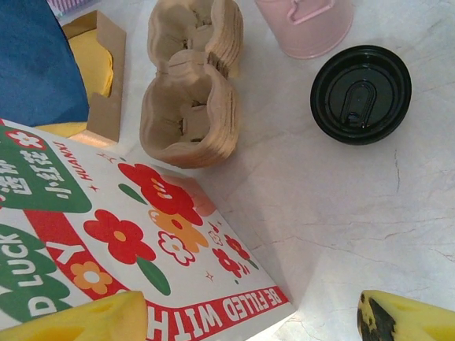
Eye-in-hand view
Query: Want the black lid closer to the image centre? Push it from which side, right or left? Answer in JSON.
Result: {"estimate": "right"}
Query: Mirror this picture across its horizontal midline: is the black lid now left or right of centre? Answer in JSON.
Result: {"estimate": "right"}
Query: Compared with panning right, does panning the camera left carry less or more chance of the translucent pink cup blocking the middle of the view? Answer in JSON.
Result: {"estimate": "less"}
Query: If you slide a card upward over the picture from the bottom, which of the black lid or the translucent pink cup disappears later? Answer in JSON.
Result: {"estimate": "the translucent pink cup"}
